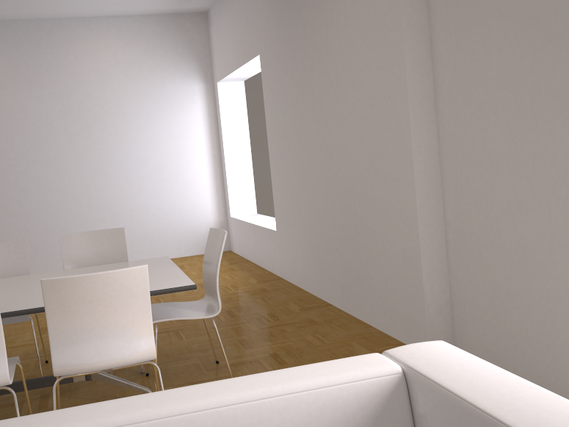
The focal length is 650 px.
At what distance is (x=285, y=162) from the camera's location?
21.6 ft

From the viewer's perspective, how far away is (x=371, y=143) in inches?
182

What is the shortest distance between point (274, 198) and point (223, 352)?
342 centimetres

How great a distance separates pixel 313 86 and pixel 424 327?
236 cm

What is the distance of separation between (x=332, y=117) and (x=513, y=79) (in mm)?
2062

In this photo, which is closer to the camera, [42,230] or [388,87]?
[388,87]

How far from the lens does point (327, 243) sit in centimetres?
570

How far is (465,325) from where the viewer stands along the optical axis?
4.08 metres

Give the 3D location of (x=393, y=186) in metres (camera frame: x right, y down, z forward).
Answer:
(0.73, -0.18, 4.37)

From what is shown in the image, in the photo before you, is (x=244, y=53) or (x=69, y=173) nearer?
(x=244, y=53)

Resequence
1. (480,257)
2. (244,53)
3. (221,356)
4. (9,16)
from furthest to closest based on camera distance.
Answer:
1. (9,16)
2. (244,53)
3. (221,356)
4. (480,257)

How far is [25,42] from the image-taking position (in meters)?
8.65

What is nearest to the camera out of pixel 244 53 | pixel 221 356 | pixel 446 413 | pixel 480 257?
pixel 446 413

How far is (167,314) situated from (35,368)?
142 cm

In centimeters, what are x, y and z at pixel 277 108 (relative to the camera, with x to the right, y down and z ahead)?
(-7, -107, 662)

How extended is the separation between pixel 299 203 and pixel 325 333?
1733 millimetres

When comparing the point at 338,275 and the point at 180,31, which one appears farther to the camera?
the point at 180,31

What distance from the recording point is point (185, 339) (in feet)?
16.7

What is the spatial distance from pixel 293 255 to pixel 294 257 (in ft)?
0.16

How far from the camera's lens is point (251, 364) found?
4.35 meters

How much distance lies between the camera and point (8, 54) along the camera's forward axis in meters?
8.60

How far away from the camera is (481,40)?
3561 millimetres

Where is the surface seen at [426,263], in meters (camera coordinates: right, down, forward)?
(0.89, 0.31, 4.15)
